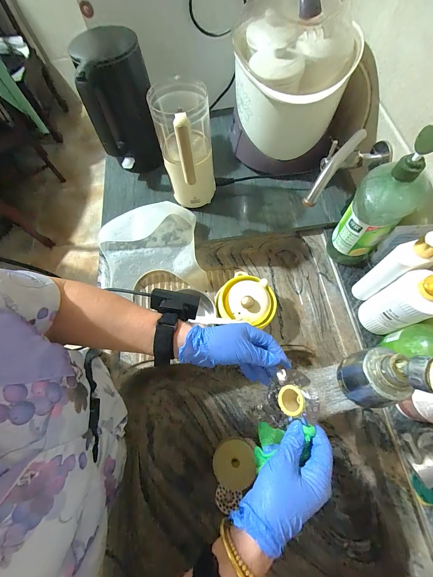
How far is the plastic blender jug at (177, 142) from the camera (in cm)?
51.5
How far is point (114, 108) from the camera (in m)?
0.509
